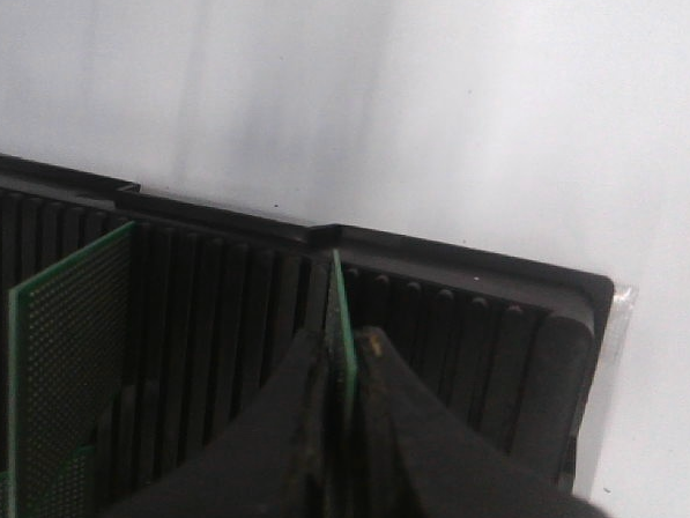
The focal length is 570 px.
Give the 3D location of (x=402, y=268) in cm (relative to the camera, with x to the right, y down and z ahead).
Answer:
(1.8, 0.3, 17.3)

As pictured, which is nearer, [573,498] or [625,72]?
[573,498]

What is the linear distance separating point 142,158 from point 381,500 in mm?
190

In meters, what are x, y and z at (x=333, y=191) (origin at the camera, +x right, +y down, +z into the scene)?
(-0.004, -0.025, 0.207)

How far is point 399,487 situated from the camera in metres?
0.071

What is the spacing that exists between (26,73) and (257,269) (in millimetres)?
154

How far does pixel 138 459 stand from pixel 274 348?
2.81 inches

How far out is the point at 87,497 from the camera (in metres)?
0.214

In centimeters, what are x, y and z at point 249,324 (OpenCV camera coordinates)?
(-3.1, 2.1, 18.4)

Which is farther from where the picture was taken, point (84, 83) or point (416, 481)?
point (84, 83)

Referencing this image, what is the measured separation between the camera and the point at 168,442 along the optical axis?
0.201 metres

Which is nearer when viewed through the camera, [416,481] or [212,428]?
[416,481]

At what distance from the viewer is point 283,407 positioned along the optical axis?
0.091 m

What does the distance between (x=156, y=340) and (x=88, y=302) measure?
3.3cm

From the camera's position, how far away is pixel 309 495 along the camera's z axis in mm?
71

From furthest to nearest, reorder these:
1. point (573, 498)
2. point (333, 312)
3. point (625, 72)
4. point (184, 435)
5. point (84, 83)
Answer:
point (84, 83) > point (184, 435) > point (625, 72) > point (333, 312) > point (573, 498)

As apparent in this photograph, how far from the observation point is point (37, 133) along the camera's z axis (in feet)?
0.807

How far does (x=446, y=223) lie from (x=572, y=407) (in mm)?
71

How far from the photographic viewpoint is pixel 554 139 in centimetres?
18.2

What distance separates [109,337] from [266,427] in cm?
12.2

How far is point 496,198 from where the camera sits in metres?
0.189

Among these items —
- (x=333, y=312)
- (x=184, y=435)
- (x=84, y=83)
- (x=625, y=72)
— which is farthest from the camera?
(x=84, y=83)

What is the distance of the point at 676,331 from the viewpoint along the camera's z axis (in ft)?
0.579
